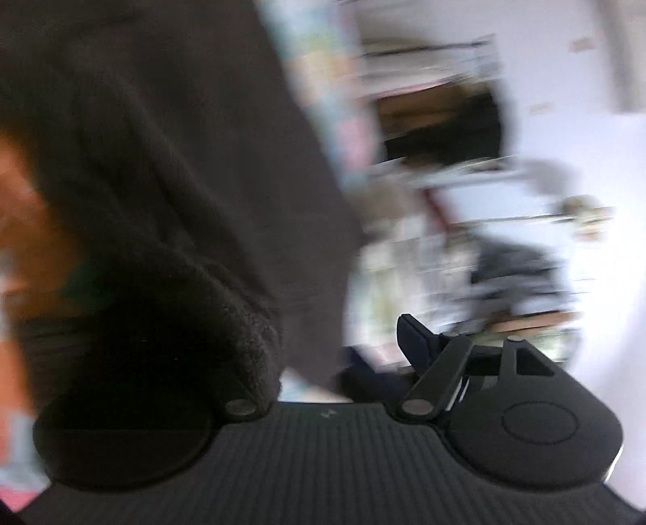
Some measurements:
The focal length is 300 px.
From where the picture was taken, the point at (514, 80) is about 43.3 inches away.
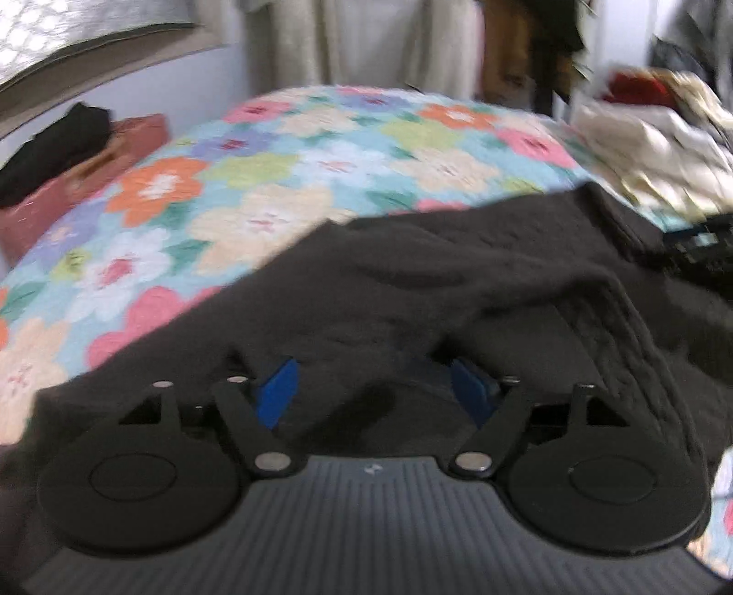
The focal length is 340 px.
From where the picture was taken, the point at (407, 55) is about 39.8 inches away.
